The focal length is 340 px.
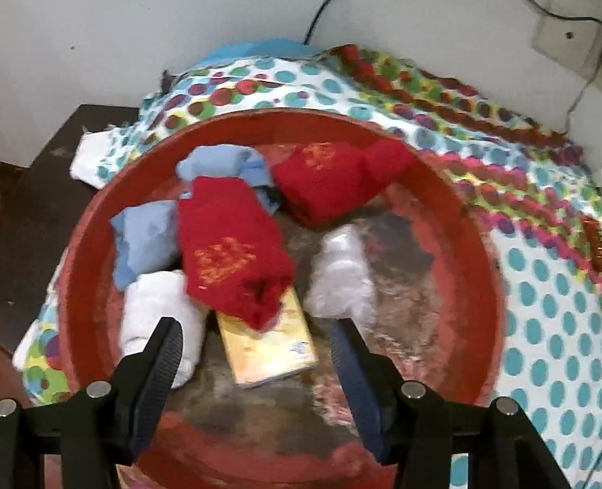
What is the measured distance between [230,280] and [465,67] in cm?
41.1

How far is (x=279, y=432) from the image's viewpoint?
19.8cm

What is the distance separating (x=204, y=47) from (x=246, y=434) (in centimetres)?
49.8

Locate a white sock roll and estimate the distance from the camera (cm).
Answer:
(154, 299), 18.8 cm

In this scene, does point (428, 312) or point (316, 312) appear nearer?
point (316, 312)

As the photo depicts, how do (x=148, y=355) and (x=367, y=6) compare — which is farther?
(x=367, y=6)

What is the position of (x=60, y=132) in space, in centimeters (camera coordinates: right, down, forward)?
(-48.4, -23.1, 52.4)

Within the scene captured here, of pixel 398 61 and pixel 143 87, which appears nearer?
pixel 398 61

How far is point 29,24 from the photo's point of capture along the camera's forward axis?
0.389m

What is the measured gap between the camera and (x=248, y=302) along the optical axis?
0.565 feet

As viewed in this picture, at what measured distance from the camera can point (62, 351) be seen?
170 mm

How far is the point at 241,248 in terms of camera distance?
0.175 m

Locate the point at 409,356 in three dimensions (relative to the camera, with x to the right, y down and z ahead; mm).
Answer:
(82, 83, 230)

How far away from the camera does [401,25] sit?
0.341 metres

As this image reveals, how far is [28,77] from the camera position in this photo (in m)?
0.521

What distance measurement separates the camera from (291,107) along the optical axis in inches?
11.73

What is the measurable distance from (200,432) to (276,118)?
0.269m

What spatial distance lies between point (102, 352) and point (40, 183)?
0.449m

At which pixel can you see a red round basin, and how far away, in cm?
(488,294), 22.6 cm

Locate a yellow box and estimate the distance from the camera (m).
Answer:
[267, 343], 0.198 m
